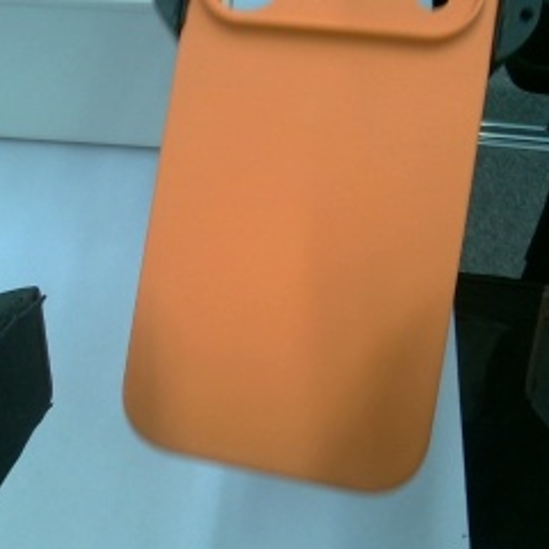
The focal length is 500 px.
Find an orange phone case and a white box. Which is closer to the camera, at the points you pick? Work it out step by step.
Orange phone case: at (321, 145), depth ≈ 10.8 cm
White box: at (28, 69), depth ≈ 25.4 cm
Compare the depths: 10.8 < 25.4
Closer: orange phone case
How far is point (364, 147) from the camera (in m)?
0.107
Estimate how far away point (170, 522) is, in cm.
18.6
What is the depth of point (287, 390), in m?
0.107
